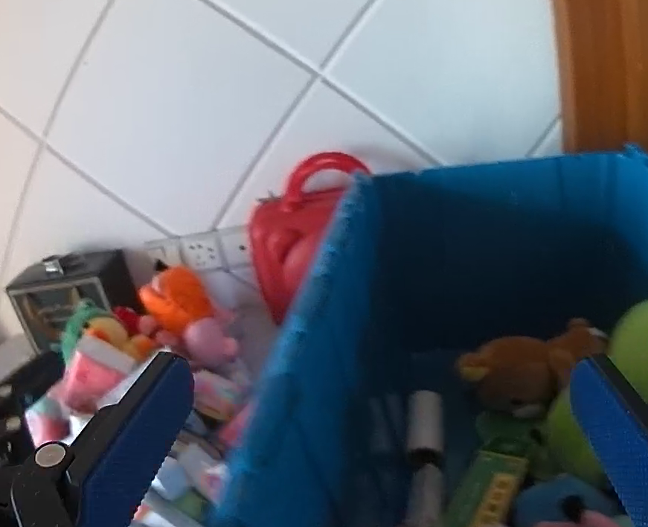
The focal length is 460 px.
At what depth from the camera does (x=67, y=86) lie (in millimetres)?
756

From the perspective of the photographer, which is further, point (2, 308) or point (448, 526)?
point (2, 308)

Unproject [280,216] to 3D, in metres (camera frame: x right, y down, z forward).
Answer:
(-0.070, -0.073, 0.728)

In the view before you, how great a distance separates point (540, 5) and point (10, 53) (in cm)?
106.3

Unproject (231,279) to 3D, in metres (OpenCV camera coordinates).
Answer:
(-0.185, 0.033, 0.908)

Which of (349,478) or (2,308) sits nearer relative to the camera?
(349,478)

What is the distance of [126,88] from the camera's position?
76.2cm

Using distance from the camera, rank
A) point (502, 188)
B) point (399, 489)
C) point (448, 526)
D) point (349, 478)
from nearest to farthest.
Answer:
point (349, 478), point (448, 526), point (399, 489), point (502, 188)

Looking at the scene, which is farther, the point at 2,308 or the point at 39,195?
the point at 2,308

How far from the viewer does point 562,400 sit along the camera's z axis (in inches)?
15.70

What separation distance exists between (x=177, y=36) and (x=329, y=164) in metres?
0.366

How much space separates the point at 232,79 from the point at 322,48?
0.168 meters

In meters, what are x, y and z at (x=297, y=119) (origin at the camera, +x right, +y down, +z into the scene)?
(-0.050, -0.253, 0.785)

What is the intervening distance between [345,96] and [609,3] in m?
0.502

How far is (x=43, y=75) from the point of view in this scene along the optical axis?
743 millimetres

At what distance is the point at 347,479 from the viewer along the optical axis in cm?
29.9

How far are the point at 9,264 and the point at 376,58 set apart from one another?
3.115 feet

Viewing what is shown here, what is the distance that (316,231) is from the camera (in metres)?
0.714

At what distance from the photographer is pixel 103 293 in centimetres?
80.5

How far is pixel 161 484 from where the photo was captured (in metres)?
0.436

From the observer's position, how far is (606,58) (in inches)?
24.16

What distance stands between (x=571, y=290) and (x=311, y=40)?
0.591 metres

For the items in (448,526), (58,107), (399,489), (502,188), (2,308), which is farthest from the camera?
(2,308)
